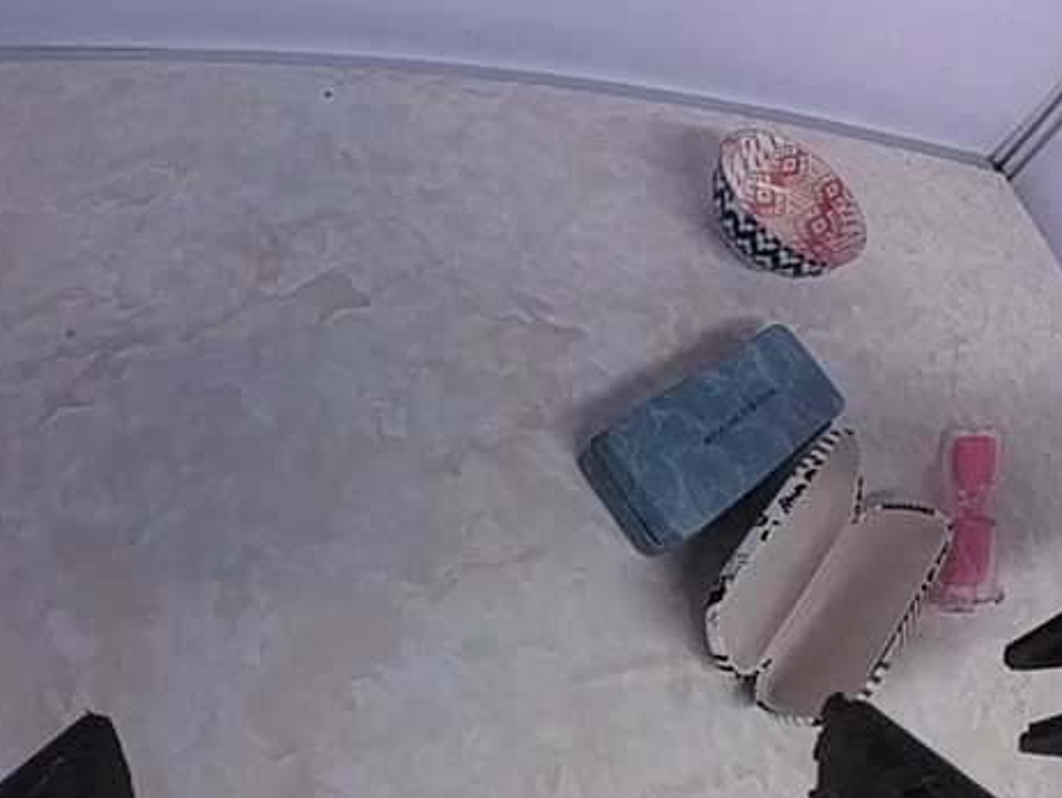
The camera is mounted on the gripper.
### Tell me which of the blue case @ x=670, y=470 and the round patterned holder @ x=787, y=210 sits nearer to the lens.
The blue case.

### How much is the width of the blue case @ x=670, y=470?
66 millimeters.

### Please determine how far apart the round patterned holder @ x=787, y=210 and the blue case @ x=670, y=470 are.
272 millimeters.

